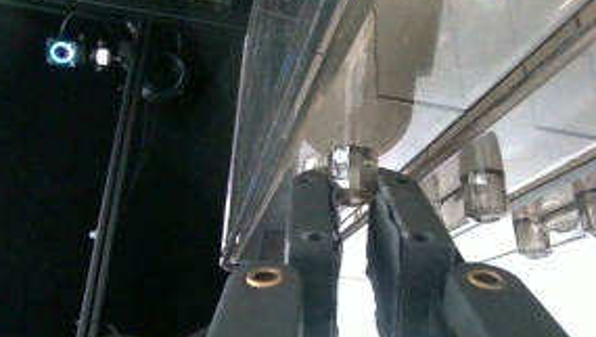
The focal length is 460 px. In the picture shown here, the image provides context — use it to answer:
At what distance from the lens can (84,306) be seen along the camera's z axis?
3.470 feet

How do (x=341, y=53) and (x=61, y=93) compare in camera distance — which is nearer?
(x=341, y=53)

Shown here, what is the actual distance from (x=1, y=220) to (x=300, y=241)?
1.31m

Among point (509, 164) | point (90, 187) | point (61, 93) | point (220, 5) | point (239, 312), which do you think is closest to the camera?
point (239, 312)

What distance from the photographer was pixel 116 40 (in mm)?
1440

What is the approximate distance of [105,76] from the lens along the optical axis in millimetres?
1394

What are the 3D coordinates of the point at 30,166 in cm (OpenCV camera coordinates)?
(-71.6, -0.5, 121.7)

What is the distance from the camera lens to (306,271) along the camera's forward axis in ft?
0.24

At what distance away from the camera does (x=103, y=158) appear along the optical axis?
1276 mm

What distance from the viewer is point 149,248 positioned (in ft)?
3.96

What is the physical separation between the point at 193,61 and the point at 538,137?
1.50 m

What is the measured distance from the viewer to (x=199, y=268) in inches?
48.38

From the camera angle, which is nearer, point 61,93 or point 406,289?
point 406,289

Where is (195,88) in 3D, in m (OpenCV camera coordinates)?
(-0.325, -0.252, 1.448)

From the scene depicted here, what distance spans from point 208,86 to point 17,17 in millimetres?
603

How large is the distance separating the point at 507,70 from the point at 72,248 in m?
1.27

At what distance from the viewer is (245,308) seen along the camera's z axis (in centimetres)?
6.0

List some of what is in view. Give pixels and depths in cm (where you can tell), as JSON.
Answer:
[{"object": "drawer knob", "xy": [352, 172], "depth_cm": 8.6}, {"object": "smoky acrylic drawer box", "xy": [530, 47]}]
